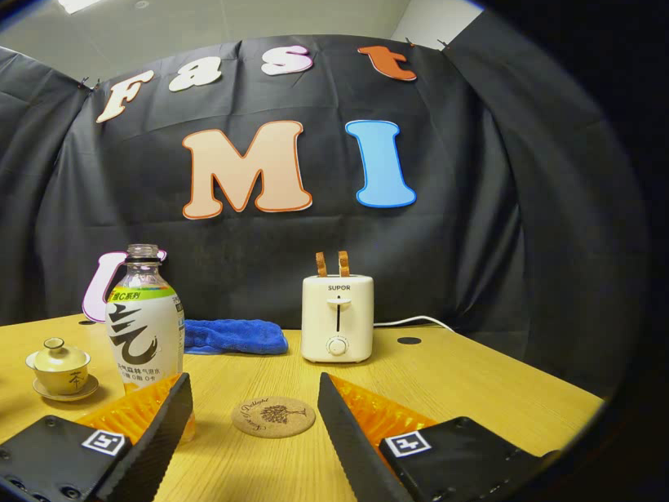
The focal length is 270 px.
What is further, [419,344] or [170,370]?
[419,344]

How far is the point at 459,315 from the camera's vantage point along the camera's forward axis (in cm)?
70.3

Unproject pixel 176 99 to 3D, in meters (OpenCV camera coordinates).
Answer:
(-0.530, -0.671, 0.695)

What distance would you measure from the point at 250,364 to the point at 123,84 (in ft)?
4.811

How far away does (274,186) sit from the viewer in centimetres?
69.8

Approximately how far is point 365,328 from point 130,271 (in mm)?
375

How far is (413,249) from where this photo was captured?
2.299 feet

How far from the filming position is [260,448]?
17.3cm

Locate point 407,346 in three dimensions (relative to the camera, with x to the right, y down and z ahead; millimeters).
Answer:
(175, 232, 535)

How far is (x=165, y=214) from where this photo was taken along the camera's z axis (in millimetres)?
668

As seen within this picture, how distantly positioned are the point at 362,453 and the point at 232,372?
0.370 metres

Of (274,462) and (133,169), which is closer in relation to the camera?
(274,462)

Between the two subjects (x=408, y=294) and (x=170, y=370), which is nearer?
(x=170, y=370)

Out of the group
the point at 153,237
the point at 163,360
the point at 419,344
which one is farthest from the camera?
the point at 153,237

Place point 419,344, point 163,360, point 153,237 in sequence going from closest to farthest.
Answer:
point 163,360, point 419,344, point 153,237

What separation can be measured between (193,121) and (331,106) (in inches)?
18.23

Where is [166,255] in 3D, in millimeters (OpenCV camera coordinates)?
(-496, 12, 664)

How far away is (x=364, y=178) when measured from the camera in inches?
27.77

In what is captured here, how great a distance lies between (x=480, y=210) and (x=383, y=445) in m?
0.795

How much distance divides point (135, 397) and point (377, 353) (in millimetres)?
479

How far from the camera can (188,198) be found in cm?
67.5

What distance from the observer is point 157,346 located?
0.143 meters

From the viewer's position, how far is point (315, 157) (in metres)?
0.705
